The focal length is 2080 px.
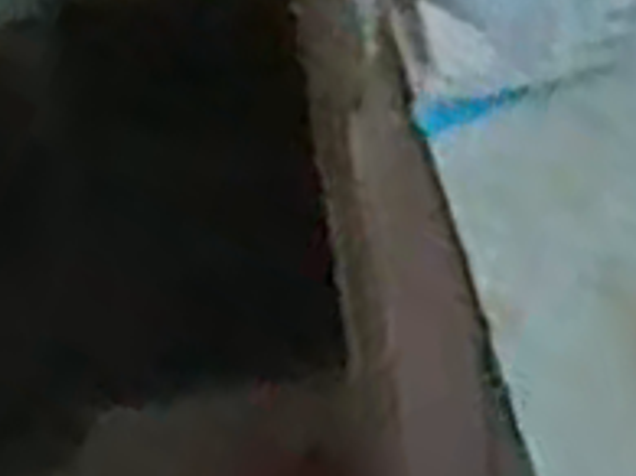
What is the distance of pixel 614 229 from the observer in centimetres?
75.9

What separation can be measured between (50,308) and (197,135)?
0.236 m

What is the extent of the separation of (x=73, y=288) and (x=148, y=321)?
0.088 m

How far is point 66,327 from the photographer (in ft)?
7.251

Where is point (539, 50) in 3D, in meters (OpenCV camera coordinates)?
(0.085, -0.072, 0.791)

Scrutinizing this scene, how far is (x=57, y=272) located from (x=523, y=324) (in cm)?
151.6

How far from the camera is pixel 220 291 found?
7.365ft

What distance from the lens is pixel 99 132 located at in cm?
221.6

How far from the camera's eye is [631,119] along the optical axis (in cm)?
78.1

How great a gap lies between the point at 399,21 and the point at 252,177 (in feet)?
4.729

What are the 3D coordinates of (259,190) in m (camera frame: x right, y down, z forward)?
(-0.063, -0.051, 2.245)

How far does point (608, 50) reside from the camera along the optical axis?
794 mm

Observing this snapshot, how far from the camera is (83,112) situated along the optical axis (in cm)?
220.9

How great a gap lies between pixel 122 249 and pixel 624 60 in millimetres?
1462

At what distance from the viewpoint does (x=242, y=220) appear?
7.412ft

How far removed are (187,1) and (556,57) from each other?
1.494m

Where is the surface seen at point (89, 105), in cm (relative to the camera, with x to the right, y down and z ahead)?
(-23.9, -13.9, 220.7)

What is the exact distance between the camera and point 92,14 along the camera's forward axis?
2243mm
